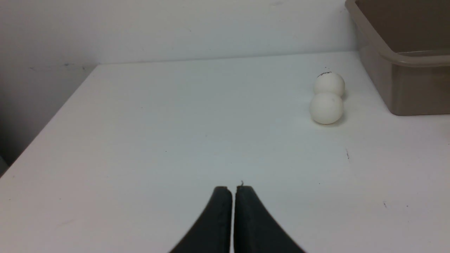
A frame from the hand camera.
How wide is the white table tennis ball at x=327, y=104 from the gripper's point of view? (Unit: inches)
1.5 in
From where this photo was taken, how far away is the white table tennis ball at x=327, y=104? (Unit: inches)
14.9 in
